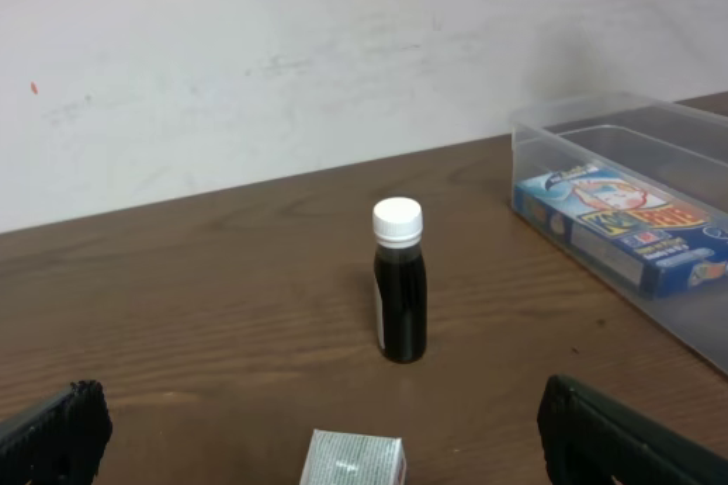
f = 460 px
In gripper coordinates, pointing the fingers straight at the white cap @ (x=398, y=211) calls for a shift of 5.2cm to the right and 3.4cm down.
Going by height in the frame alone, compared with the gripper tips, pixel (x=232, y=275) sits higher.
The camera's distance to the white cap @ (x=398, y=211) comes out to 27.6cm.
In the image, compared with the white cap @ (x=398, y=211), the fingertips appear lower.
